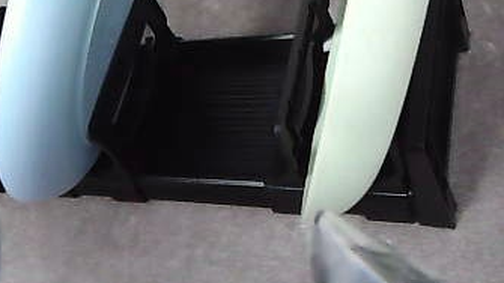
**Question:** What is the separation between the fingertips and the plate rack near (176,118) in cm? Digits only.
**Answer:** 31

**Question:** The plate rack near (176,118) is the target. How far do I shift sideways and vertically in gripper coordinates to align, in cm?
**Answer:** right: 1 / down: 10

